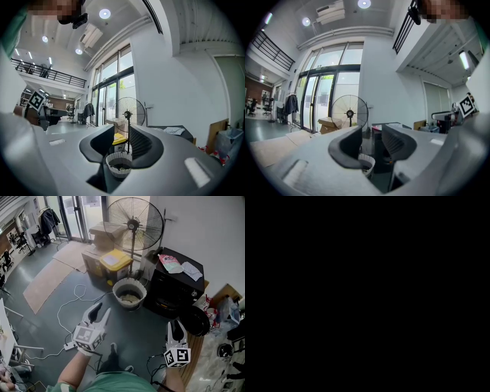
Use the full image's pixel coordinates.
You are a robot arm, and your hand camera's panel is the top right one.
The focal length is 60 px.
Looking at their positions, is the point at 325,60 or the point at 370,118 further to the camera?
the point at 325,60

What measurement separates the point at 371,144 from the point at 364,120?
60.1 centimetres

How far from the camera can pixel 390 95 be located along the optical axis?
5.226 ft

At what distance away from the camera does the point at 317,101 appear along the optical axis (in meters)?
1.736

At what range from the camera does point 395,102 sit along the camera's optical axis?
1.562 m

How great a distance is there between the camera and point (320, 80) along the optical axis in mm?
1918

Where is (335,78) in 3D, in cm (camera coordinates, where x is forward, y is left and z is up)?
(190.4, 127.0, 65.6)

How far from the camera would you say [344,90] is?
1.906 m

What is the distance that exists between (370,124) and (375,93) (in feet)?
2.788

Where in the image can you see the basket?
(368,165)

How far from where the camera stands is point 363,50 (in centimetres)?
188.2

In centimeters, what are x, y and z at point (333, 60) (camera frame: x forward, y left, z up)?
(212.7, 163.5, 166.5)

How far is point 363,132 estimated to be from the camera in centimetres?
130.3

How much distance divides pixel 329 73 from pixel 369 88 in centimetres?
183.8

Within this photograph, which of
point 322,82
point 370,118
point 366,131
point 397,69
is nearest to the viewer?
point 366,131

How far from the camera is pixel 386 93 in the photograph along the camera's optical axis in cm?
159.9

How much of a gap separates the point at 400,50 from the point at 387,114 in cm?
187.5

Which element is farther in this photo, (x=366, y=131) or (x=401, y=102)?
(x=401, y=102)
